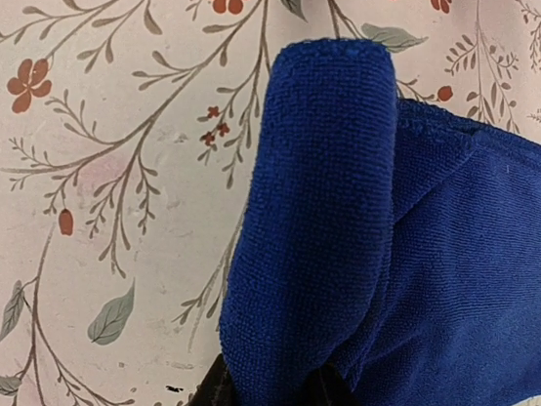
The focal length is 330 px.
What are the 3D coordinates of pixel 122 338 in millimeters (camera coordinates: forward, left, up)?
(99, 50, -46)

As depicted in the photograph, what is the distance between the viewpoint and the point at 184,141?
9.9 centimetres

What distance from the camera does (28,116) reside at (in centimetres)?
8.6

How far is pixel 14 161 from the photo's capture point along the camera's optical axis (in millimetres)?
86

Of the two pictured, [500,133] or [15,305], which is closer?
[15,305]

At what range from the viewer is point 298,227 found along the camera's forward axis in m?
0.072

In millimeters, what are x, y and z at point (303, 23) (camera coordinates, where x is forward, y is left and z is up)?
(105, -12, 63)

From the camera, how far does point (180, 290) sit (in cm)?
10.2

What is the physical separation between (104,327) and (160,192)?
50 millimetres

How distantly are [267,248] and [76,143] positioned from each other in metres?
0.068

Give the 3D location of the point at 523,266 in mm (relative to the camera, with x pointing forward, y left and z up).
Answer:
(128, -124, -32)

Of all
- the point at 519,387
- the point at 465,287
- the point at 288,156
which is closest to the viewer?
the point at 288,156

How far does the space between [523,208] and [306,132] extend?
125 mm

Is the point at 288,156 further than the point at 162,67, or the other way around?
the point at 162,67

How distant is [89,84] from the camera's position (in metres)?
0.090

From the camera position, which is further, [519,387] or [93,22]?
[519,387]

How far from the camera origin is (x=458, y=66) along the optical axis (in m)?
0.122

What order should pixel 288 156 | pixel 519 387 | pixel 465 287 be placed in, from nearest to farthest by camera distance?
pixel 288 156 < pixel 465 287 < pixel 519 387

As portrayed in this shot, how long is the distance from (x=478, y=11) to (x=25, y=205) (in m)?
0.211

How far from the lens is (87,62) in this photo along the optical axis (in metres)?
0.089

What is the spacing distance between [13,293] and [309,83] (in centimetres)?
11.5

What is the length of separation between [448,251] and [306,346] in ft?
0.238

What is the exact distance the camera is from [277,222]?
0.074 metres
